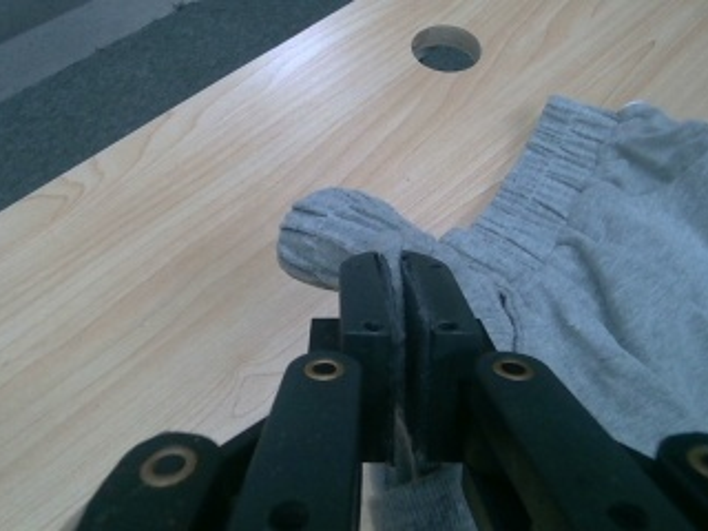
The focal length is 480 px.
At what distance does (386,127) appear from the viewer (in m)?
0.307

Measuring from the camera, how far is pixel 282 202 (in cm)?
27.9

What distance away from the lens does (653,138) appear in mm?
280

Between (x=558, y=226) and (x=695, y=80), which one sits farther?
(x=695, y=80)

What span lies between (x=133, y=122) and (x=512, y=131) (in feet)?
3.342

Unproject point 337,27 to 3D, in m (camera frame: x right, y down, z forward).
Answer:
(-0.012, -0.175, 0.352)

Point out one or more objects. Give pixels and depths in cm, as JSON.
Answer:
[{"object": "table", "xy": [445, 49], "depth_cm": 36.1}]

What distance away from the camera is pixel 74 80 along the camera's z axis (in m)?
1.149

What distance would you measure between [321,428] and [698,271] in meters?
0.265

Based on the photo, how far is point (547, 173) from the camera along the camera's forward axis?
28.4 cm

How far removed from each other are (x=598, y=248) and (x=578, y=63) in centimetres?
15.7

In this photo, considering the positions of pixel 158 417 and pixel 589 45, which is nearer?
pixel 158 417

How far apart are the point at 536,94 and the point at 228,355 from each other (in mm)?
258

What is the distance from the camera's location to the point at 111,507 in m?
0.051

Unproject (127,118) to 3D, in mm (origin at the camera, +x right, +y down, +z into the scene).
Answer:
(-526, -341, 1094)

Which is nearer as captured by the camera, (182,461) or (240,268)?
(182,461)

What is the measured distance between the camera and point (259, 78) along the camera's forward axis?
0.327 m

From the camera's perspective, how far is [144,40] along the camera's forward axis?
1.216 m
